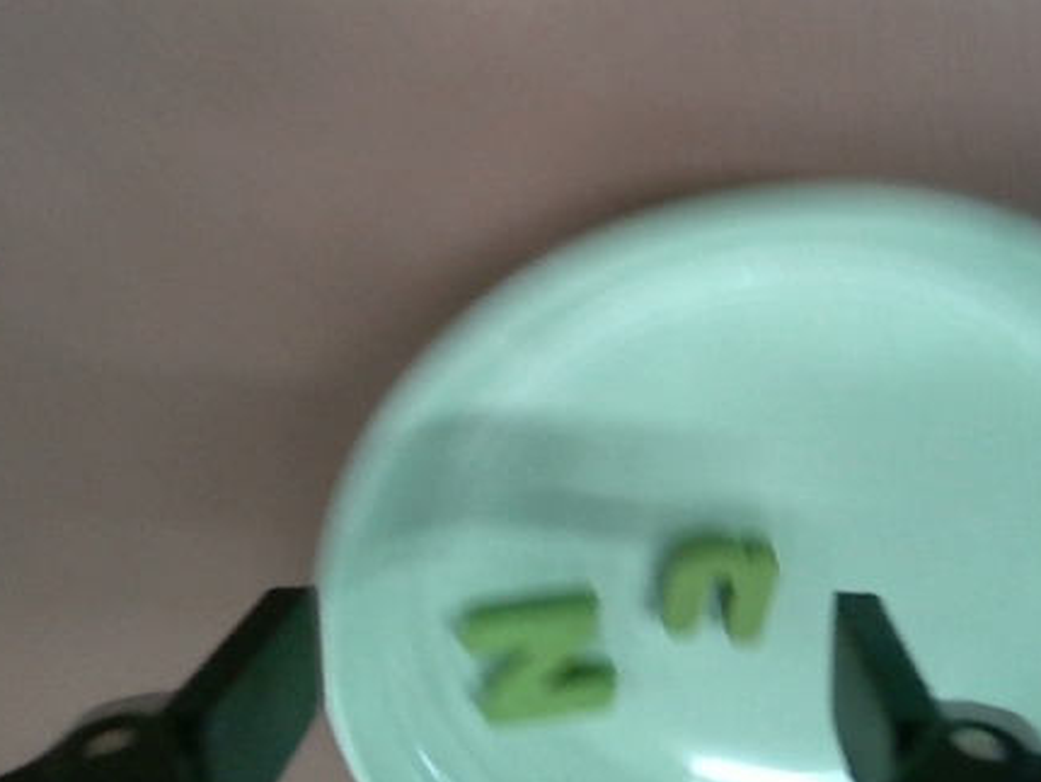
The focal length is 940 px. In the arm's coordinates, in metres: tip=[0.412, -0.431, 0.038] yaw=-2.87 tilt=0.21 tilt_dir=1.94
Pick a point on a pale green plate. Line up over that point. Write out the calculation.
Pale green plate: at (986, 429)
Where the gripper would land: (581, 522)
Offset right in the picture ≈ 0.087 m
Offset up in the picture ≈ 0.021 m
Picture right, in the arm's axes = (cos(yaw), sin(yaw)) = (cos(-2.87), sin(-2.87)) = (-0.963, -0.268)
Picture up, in the arm's axes = (-sin(yaw), cos(yaw)) = (0.268, -0.963)
Move = offset right × picture right + offset up × picture up = 0.087 × (-0.963, -0.268) + 0.021 × (0.268, -0.963) = (-0.078, -0.044) m
Goal = tip + move = (0.412, -0.431) + (-0.078, -0.044) = (0.334, -0.475) m
Distance to move = √((-0.078)² + (-0.044)²) = 0.090 m
Lined up already (within 0.02 m)? 0.090 ≥ 0.02, so no
